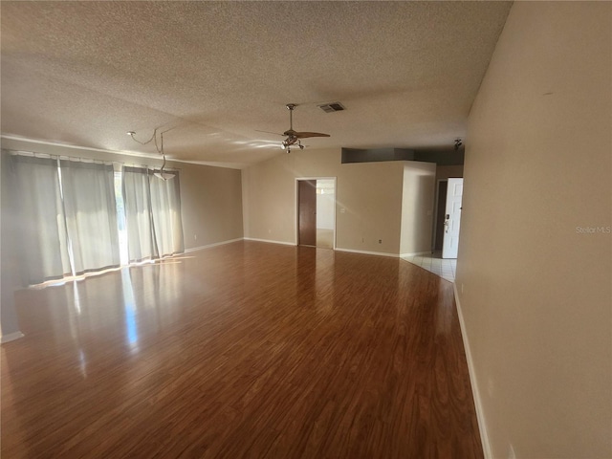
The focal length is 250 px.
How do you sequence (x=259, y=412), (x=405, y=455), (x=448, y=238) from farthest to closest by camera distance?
(x=448, y=238)
(x=259, y=412)
(x=405, y=455)

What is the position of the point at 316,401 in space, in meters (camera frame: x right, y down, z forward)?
(0.07, 1.27, 1.84)

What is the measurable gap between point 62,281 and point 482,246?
626 cm

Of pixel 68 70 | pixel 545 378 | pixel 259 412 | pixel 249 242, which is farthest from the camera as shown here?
pixel 249 242

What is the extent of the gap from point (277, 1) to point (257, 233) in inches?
281

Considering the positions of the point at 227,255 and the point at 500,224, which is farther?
the point at 227,255

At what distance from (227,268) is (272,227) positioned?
111 inches

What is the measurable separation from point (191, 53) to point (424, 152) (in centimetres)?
637

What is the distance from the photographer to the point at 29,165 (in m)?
3.91

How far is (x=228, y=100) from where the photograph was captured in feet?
10.1

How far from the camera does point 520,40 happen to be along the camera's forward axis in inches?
51.8

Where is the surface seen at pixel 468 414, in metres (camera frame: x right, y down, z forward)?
(1.12, 1.28, 1.73)

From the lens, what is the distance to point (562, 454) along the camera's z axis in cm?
73

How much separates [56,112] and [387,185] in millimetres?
5929

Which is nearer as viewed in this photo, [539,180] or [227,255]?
[539,180]

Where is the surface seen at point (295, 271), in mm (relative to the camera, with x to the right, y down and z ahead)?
(-205, 850, 5098)

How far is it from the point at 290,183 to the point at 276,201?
0.74 meters

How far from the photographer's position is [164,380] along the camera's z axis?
6.75ft

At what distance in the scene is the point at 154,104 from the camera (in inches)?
124

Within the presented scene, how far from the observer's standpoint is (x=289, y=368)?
218 cm

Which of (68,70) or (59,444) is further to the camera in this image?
(68,70)

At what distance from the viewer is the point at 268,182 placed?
25.4ft

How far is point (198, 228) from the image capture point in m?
6.97
